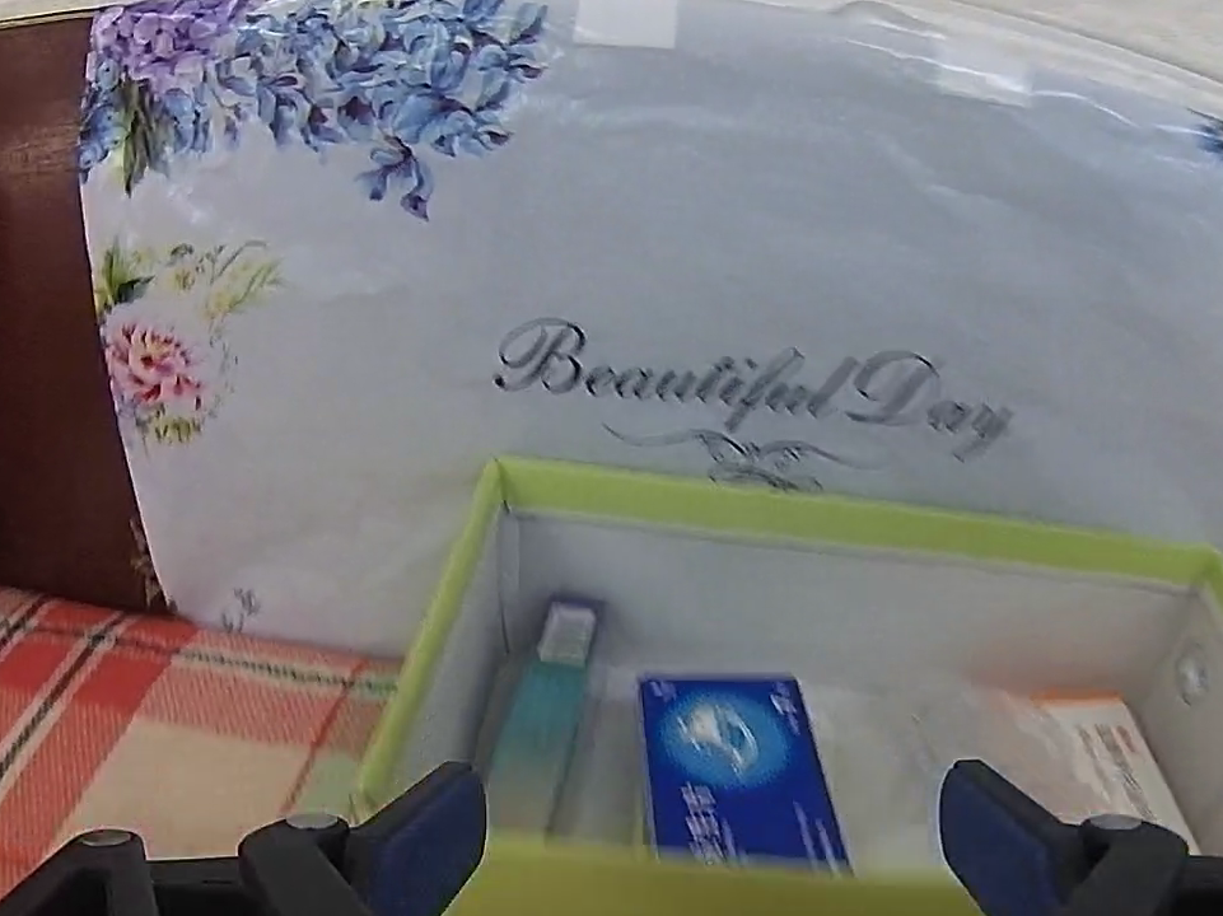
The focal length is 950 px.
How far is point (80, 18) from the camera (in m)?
0.238
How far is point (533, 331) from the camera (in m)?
0.298
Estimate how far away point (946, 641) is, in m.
0.352
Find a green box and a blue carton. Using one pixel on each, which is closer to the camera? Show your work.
Green box: pixel (699, 571), depth ≈ 34.1 cm
Blue carton: pixel (734, 772), depth ≈ 29.6 cm
Depths: 29.6 < 34.1
Closer: blue carton
